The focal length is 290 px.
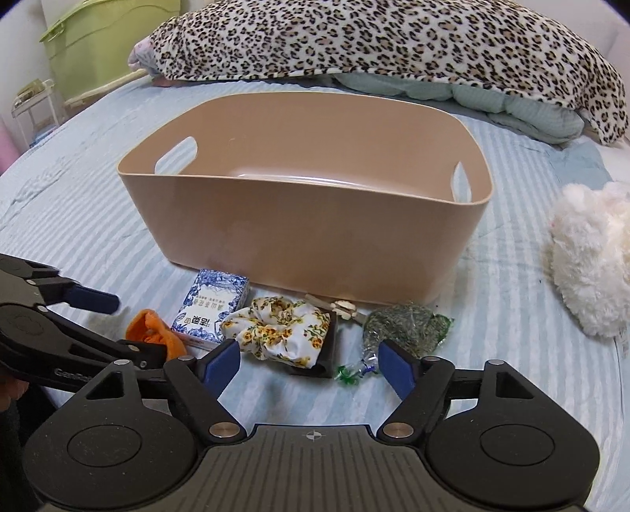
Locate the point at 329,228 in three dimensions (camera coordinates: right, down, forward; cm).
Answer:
(1.0, -2.9, 17.5)

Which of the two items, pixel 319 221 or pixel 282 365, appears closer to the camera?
pixel 319 221

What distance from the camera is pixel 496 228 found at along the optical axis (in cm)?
30.1

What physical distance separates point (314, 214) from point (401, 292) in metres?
0.09

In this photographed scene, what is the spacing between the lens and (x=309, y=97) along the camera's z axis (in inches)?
11.47

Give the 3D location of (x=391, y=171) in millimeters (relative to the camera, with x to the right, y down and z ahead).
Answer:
(94, -126, 328)

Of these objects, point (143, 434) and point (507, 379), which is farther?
point (507, 379)

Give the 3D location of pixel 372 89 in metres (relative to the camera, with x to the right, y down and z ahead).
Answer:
(0.149, -0.469, 0.620)

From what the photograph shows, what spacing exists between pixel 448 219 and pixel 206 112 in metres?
0.30

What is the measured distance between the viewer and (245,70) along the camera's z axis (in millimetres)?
653

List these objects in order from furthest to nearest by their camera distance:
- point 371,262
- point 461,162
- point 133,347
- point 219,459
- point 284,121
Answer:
point 284,121
point 461,162
point 371,262
point 133,347
point 219,459

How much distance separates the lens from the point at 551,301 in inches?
9.19

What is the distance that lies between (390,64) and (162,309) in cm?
67.6

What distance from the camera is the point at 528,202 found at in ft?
1.13

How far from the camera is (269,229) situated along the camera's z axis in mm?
188

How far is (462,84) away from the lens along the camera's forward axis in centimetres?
50.2

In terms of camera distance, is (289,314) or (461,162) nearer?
(289,314)

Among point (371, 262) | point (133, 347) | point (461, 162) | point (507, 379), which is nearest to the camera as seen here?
point (507, 379)

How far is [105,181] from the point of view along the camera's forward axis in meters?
0.38

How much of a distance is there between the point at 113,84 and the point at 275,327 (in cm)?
131.2

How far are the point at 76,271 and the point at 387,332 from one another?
0.34 m

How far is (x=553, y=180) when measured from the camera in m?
0.41

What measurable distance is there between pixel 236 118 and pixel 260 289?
226 mm
